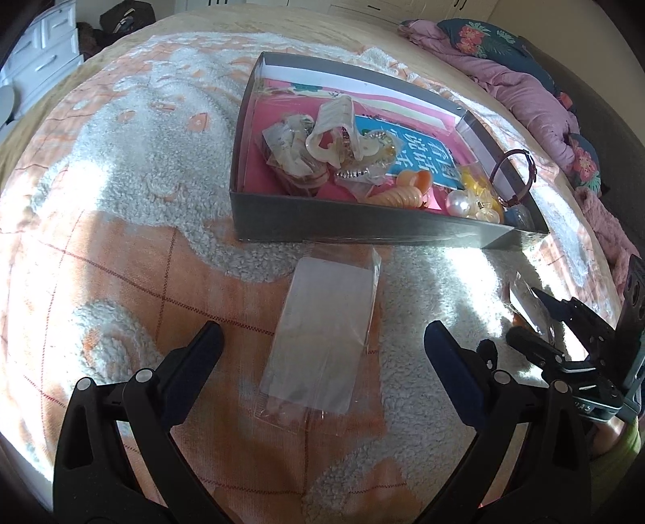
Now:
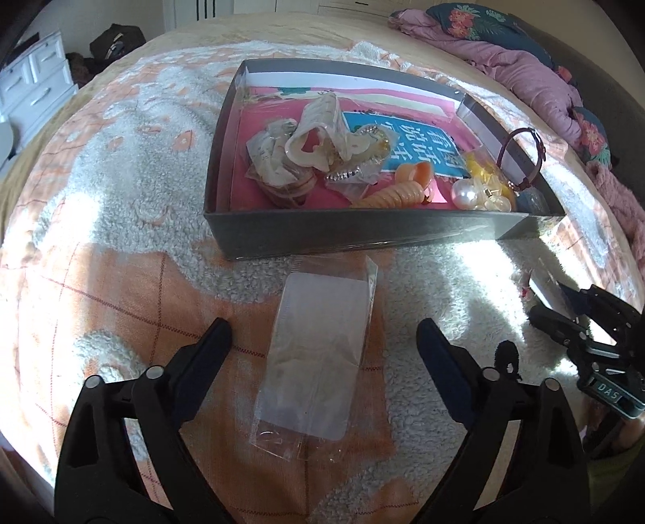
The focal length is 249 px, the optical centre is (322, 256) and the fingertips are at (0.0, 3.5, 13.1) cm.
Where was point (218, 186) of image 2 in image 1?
[239, 168]
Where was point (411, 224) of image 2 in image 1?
[409, 225]
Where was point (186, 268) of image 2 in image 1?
[197, 244]
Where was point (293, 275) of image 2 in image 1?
[305, 259]
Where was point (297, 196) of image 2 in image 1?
[312, 187]
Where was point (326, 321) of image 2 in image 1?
[334, 304]
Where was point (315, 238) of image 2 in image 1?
[326, 227]
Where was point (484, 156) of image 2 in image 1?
[478, 171]
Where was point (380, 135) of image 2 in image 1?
[388, 141]
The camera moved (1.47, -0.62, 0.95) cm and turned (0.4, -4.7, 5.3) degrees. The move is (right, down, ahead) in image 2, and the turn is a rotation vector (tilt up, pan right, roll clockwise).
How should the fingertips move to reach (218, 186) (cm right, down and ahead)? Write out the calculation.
In image 1: (239, 168)
Lens distortion: small
Corrected for the turn = (239, 168) rotated by (-0.4, 4.7, -5.3) degrees = (254, 179)
Disparity in x = 254 - 218 = 36 px
Pixels from centre = 254 - 322 = -68 px
Depth = (focal length * move right - pixels from centre * move ahead) / disparity = (249 * 1.47 - (-68) * 0.95) / 36 = (366.03 - (-64.6)) / 36 = 430.63 / 36 = 12.0 cm
Right of the camera ~ -5.5 cm
Down from the camera ~ -3.7 cm
Offset = (right, down, depth) - fingertips = (-5.5, -3.7, 12.0) - (0.0, 3.5, 13.1) = (-5.5, -7.2, -1.1) cm
Between the fingers? no
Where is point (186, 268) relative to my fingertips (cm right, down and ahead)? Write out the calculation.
In image 1: (197, 244)
Lens distortion: too large to triangulate
Estimated depth ~ 11.8 cm
Right of the camera ~ -7.2 cm
Down from the camera ~ 0.6 cm
Offset = (right, down, depth) - fingertips = (-7.2, 0.6, 11.8) - (0.0, 3.5, 13.1) = (-7.2, -2.9, -1.3) cm
Between the fingers? no
